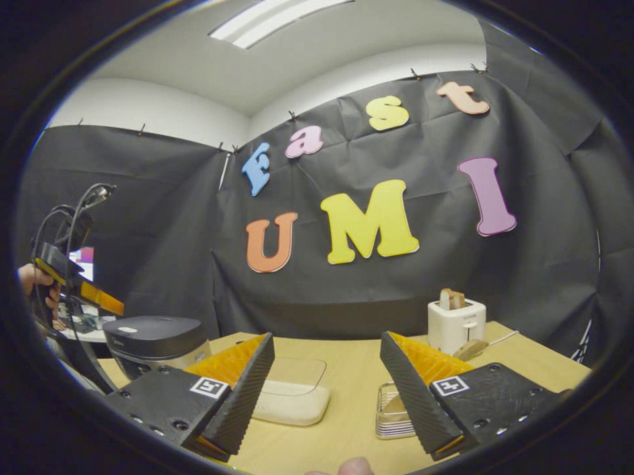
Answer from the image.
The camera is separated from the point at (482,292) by 21.7 in.
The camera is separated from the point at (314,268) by 34.2 in.
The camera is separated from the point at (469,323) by 14.8 in.
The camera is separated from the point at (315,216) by 36.8 in.
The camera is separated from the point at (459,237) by 23.6 in.
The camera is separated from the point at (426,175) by 27.5 in.
